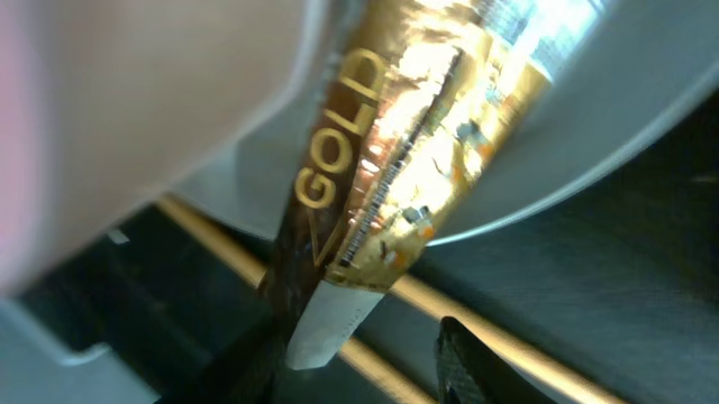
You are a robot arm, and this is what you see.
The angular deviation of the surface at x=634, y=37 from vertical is 58 degrees.
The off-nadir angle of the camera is 28 degrees.
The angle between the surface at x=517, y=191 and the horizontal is 46 degrees.
